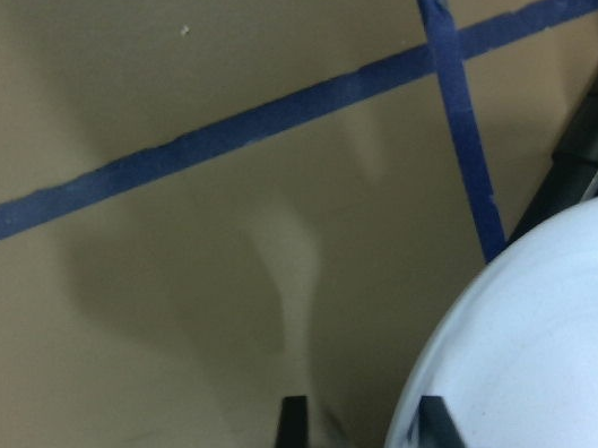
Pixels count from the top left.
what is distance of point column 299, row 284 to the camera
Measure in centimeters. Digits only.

18

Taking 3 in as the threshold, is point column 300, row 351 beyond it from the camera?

yes

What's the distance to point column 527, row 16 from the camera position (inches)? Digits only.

7

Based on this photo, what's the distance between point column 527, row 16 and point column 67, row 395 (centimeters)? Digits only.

20

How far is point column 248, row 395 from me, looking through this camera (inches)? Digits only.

7

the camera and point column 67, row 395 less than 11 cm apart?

no

